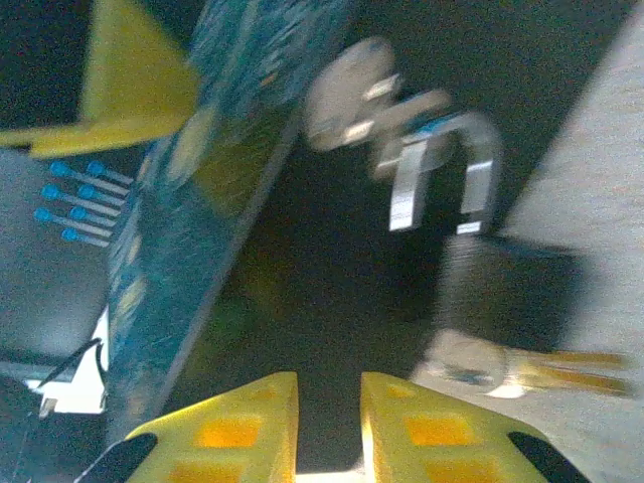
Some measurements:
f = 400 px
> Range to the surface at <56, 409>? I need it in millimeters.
The depth is 348 millimeters.
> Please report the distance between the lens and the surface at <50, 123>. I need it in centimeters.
Its depth is about 9.3 centimeters.
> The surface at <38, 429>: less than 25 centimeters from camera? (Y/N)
N.
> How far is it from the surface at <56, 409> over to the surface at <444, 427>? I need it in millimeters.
I'd say 397 millimeters.
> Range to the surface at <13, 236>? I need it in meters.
Around 0.532 meters.
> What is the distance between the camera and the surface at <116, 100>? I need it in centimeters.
Its depth is about 10.0 centimeters.
